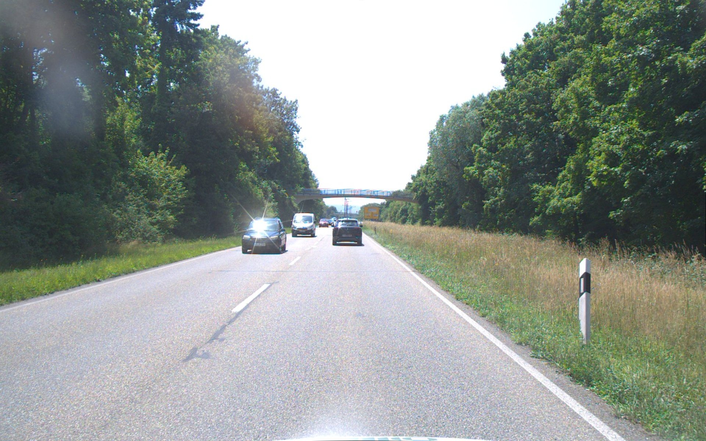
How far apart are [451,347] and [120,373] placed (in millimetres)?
3712

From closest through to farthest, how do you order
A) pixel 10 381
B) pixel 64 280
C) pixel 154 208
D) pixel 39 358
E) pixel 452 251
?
1. pixel 10 381
2. pixel 39 358
3. pixel 64 280
4. pixel 452 251
5. pixel 154 208

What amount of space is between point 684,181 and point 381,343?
67.0 feet

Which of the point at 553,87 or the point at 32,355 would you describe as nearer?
the point at 32,355

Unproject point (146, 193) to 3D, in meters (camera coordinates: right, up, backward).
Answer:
(-11.72, 1.25, -32.85)

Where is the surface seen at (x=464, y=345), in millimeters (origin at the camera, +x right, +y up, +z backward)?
(1307, -1513, -7321)

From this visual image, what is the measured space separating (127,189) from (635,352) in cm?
2659

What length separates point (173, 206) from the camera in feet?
113

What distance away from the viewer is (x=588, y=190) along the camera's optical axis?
3171 centimetres

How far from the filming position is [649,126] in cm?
2509

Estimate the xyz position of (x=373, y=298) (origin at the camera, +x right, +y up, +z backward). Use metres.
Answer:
(0.28, -1.53, -11.66)

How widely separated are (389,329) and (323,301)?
2.88 m

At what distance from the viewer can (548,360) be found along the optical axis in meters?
6.63

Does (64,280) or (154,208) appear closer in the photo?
(64,280)

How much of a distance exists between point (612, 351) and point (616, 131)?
18.4 metres

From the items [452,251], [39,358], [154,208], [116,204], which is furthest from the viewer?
[154,208]

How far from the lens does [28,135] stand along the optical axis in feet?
85.0

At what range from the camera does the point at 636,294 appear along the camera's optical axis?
30.9ft

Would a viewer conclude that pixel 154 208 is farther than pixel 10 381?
Yes

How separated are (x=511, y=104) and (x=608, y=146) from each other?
76.2 ft

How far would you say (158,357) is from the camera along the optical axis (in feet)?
21.3

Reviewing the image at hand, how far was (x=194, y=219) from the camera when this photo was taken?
37.7 metres

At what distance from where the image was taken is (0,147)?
2076 cm
